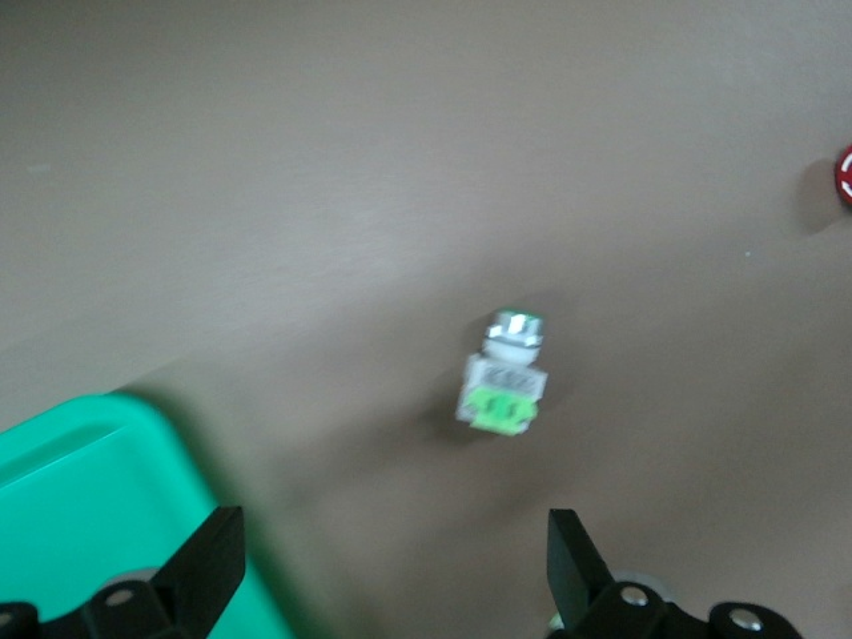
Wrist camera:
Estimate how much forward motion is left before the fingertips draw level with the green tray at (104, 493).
11.7 centimetres

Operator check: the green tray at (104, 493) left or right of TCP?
left

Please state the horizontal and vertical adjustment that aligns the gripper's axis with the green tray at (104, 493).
left: 17.1 centimetres, then down: 4.2 centimetres

